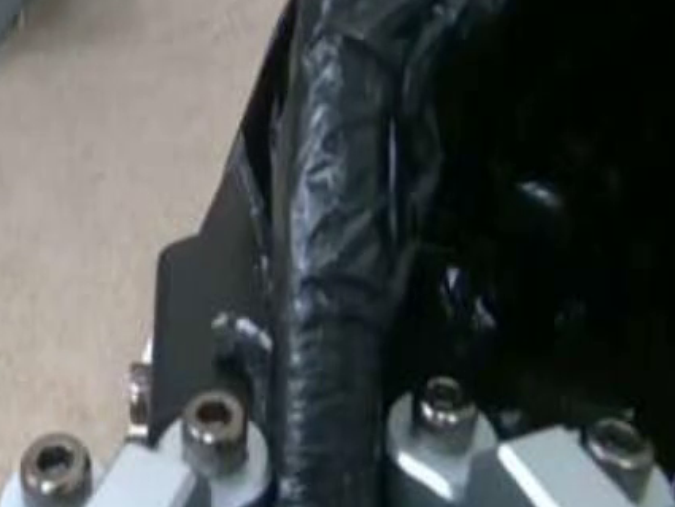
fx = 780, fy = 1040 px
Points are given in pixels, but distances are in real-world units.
The distance of the point at (x=165, y=92) from the point at (x=113, y=361) is about 22.7 centimeters.
The segment joining the point at (x=215, y=54) and the point at (x=439, y=42) has a length of 63.9 centimeters.
Checking the point at (x=215, y=54) against the point at (x=10, y=212), the farther from the camera turns out to be the point at (x=215, y=54).
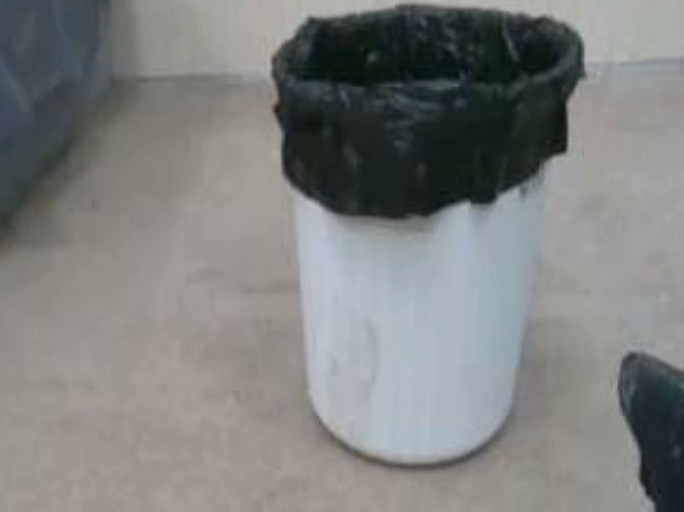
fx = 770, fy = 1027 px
The distance of the point at (x=239, y=94) from the point at (x=30, y=163) is about 47.1 centimeters.
The segment joining the point at (x=675, y=214) and the point at (x=463, y=116) has a length of 61.8 centimeters.
Checking the point at (x=239, y=94) against the point at (x=675, y=214), the farther from the camera turns out to be the point at (x=239, y=94).
